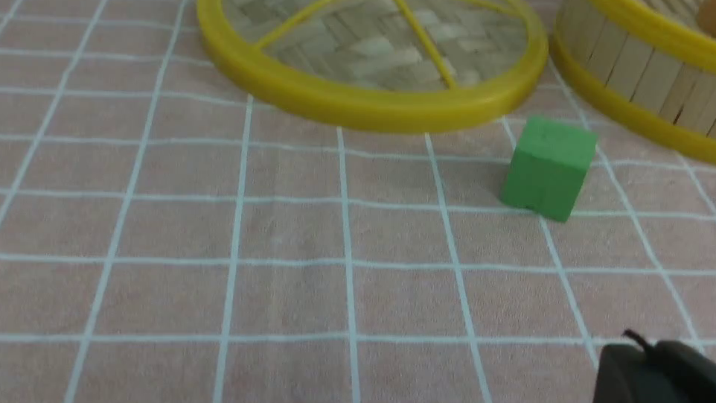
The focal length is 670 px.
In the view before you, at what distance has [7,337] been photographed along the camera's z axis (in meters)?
0.24

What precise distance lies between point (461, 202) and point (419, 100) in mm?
69

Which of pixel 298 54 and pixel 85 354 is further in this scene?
pixel 298 54

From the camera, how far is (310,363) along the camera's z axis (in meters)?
0.25

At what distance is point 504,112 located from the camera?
1.293 ft

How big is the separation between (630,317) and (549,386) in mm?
59

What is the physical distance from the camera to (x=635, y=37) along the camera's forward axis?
1.233 feet

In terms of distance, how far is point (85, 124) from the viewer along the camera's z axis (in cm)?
34.4

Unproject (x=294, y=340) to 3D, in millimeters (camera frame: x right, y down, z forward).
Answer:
(-24, 53, 257)

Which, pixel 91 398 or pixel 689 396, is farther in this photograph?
pixel 91 398

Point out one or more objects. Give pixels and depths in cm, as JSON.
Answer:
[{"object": "lid", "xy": [370, 45], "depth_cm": 38.7}]

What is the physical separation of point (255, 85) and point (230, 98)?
0.052ft

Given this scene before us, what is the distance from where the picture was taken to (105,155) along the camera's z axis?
0.33m

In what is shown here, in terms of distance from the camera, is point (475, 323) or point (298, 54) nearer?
point (475, 323)

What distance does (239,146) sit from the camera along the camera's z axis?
34.4cm

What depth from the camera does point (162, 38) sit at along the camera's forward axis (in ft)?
1.36

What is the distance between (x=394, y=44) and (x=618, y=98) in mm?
137

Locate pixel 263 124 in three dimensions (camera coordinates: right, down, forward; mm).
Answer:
(-50, -41, 362)
